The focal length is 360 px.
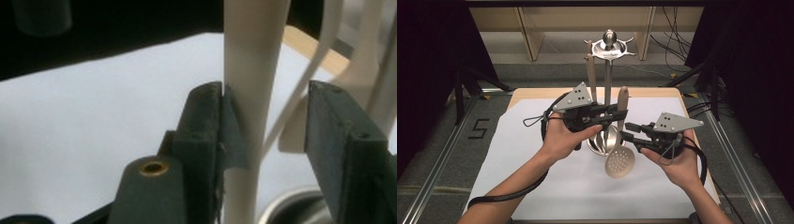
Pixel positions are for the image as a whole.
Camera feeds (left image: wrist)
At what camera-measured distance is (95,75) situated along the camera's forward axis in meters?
0.557

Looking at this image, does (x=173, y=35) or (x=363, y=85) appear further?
(x=173, y=35)

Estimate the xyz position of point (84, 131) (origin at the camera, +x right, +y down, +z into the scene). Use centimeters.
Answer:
(-14.1, 2.4, 46.1)

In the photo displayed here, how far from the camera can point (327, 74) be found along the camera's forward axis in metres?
0.568

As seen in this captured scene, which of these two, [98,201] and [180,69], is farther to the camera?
[180,69]

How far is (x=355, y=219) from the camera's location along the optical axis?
7.8cm

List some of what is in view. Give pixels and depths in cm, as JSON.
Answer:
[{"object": "handle", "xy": [258, 55], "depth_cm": 9.9}]

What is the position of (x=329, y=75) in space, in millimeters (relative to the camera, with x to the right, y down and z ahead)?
(214, -59, 561)

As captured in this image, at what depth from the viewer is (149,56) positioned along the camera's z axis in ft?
1.973

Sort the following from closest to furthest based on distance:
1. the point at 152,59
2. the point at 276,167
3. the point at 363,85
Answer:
the point at 363,85 → the point at 276,167 → the point at 152,59

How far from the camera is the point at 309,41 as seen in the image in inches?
26.13

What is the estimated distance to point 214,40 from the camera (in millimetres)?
644

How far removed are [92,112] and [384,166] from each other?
0.457m

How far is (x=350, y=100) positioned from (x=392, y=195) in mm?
31

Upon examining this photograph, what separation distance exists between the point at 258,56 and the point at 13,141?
0.427 m

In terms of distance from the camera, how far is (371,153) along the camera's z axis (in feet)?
0.236

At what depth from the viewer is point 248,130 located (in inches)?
4.93

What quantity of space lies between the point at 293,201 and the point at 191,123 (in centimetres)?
30.5
